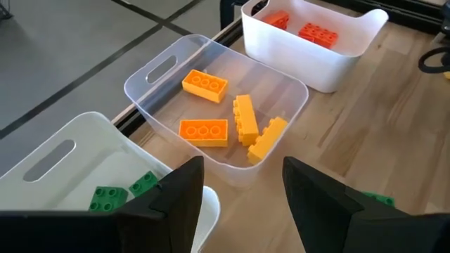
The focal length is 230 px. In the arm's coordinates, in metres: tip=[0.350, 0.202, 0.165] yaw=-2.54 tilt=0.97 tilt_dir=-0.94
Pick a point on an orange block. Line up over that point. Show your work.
Orange block: at (277, 18)
Spot straight below the gripper: (243, 237)
Error right in the picture ≈ 0.080 m
Error up in the picture ≈ 0.365 m
Picture right, in the arm's axes = (cos(yaw), sin(yaw)) = (cos(-2.54), sin(-2.54)) = (-0.824, -0.566)
Picture up, in the arm's axes = (-sin(yaw), cos(yaw)) = (0.566, -0.824)
Move = error right · picture right + error up · picture up = 0.080 · (-0.824, -0.566) + 0.365 · (0.566, -0.824) = (0.141, -0.346) m
New position = tip + move = (0.350, 0.202) + (0.141, -0.346) = (0.491, -0.144) m
Length of the move = √(0.141² + (-0.346)²) = 0.374 m
Lined up before moving (within 0.02 m)? 0.374 ≥ 0.02, so no
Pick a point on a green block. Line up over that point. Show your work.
Green block: at (110, 196)
Spot straight below the gripper: (243, 237)
Error right in the picture ≈ -0.154 m
Error up in the picture ≈ 0.041 m
Picture right, in the arm's axes = (cos(yaw), sin(yaw)) = (cos(-2.54), sin(-2.54)) = (-0.824, -0.566)
Picture up, in the arm's axes = (-sin(yaw), cos(yaw)) = (0.566, -0.824)
Move = error right · picture right + error up · picture up = -0.154 · (-0.824, -0.566) + 0.041 · (0.566, -0.824) = (0.150, 0.053) m
New position = tip + move = (0.350, 0.202) + (0.150, 0.053) = (0.500, 0.255) m
Length of the move = √(0.150² + 0.053²) = 0.159 m
Lined up before moving (within 0.02 m)? 0.159 ≥ 0.02, so no
